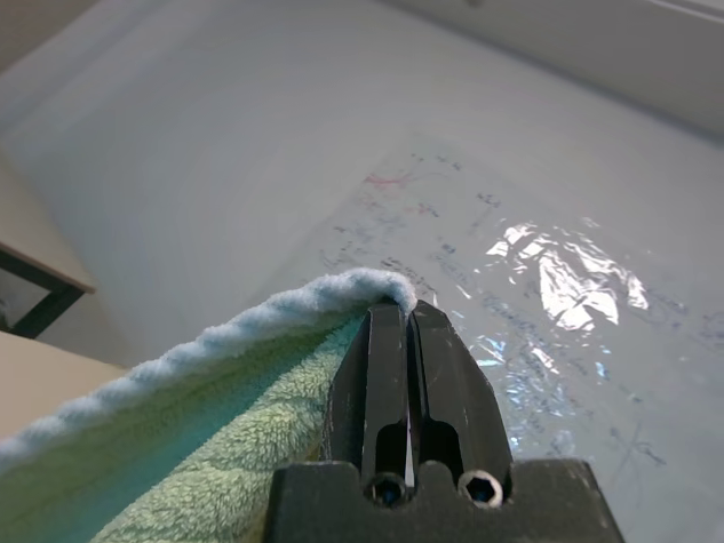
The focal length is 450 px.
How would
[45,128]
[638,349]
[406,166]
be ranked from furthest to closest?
[45,128], [406,166], [638,349]

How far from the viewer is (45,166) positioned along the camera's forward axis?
6.798 ft

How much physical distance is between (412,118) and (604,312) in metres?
0.979

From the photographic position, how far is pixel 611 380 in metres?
1.181

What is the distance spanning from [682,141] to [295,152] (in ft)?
4.388

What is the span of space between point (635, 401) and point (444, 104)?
1.203 metres

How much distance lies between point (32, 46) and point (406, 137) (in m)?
1.867

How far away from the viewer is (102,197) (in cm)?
191.6

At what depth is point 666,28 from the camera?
4.392 ft

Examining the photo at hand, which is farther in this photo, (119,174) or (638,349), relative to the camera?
(119,174)

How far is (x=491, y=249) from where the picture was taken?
1.426 meters

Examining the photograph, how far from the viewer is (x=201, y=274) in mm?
1642

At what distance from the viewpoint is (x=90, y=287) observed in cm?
137.2

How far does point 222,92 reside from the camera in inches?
80.19

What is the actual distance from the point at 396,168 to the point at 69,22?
71.67 inches

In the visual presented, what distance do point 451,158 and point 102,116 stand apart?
1684mm

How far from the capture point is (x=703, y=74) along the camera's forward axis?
4.420ft

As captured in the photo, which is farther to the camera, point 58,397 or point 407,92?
point 407,92

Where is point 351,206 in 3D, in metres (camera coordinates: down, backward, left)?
(-0.230, -1.615, 0.036)

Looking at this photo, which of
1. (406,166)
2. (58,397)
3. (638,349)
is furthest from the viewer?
(406,166)

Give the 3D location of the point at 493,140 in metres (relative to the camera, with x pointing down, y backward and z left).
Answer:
(-0.468, -1.617, -0.471)

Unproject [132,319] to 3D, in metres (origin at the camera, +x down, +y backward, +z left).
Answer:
(0.179, -1.643, 0.849)

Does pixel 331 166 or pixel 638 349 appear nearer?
pixel 638 349
